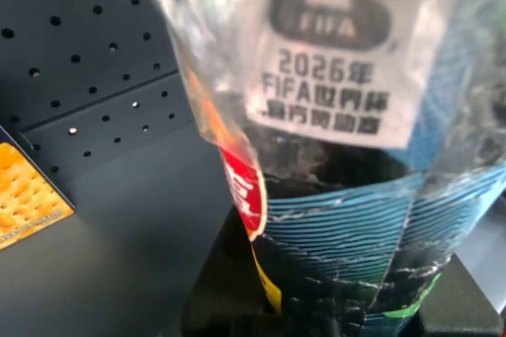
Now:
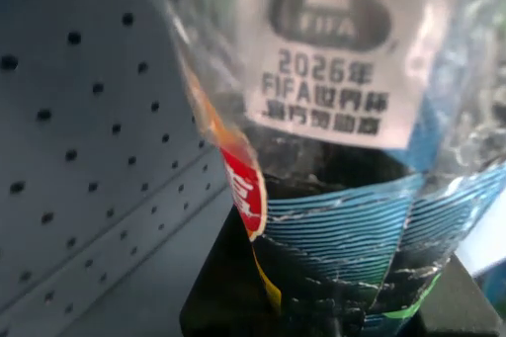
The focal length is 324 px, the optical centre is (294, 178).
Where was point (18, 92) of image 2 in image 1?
out of view
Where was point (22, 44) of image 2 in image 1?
out of view
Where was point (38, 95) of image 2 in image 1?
out of view
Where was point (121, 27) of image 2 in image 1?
out of view
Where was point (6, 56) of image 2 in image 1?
out of view
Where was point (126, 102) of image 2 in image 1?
out of view
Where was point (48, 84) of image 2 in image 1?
out of view
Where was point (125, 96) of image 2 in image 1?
out of view
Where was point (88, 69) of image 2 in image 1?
out of view
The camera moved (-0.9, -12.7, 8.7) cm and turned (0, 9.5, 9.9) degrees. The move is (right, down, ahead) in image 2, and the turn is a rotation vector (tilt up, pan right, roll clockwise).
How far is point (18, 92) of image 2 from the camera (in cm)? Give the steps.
In image 1: out of view, so can't triangulate
Depth by eye ≈ 11.4 cm
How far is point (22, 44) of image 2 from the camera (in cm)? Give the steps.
In image 1: out of view, so can't triangulate
Depth by eye ≈ 10.8 cm
